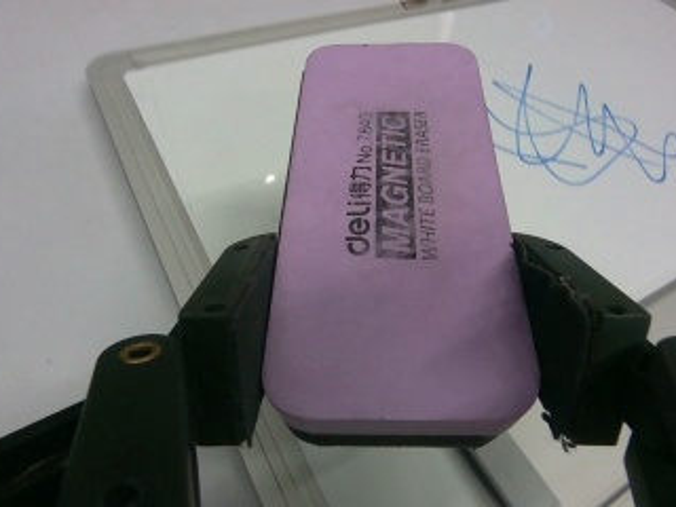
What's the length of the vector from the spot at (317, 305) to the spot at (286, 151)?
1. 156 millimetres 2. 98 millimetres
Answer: 1
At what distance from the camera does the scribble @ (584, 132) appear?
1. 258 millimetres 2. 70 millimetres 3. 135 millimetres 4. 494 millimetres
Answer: 1
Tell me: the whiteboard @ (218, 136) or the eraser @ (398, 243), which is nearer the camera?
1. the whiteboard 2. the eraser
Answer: 2
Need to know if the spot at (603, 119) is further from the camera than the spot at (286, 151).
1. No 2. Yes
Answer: 2
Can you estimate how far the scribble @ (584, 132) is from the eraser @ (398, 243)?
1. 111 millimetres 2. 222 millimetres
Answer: 2
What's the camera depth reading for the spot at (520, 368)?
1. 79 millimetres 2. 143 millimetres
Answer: 1
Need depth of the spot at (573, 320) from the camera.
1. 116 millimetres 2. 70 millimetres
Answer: 2
